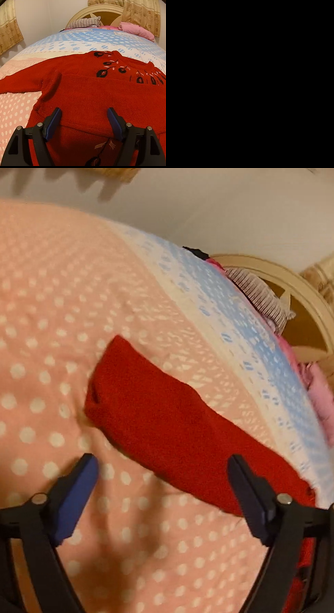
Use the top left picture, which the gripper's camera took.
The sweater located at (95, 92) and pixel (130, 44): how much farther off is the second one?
24.8 cm
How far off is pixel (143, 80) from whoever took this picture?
14.2 cm
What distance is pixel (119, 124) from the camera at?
6.7 cm
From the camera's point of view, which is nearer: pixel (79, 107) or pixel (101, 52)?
Pixel (79, 107)
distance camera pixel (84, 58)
22.2 cm
